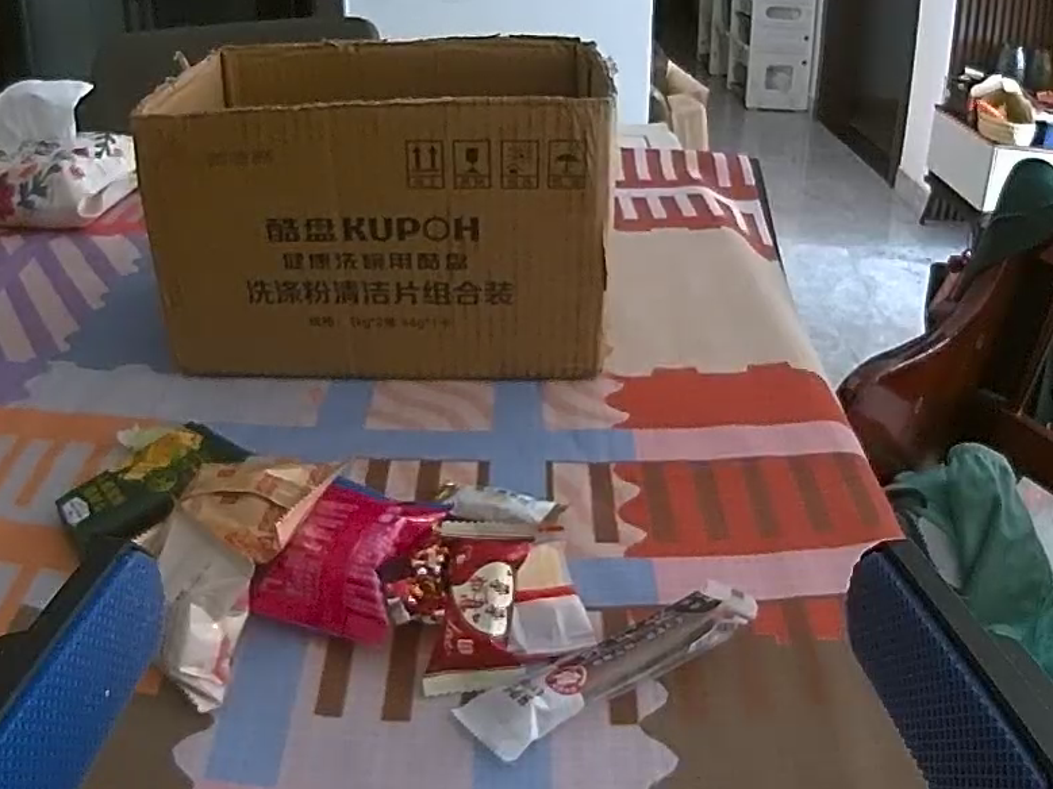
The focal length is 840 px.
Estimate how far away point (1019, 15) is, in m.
2.195
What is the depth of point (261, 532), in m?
0.271
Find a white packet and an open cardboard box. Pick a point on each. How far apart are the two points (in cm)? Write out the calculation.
White packet: at (202, 616), depth ≈ 25.2 cm
Open cardboard box: at (379, 230), depth ≈ 39.1 cm
Offset across the image ≈ 14.4 cm
Depth offset = 39.1 - 25.2 = 13.9 cm
Total distance = √(offset across the image² + depth offset²) = √(14.4² + 13.9²) = 20.0 cm
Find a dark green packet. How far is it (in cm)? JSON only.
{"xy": [129, 480], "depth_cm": 32.8}
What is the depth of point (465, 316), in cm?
41.4
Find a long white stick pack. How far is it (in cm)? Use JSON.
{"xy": [600, 668], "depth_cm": 25.2}
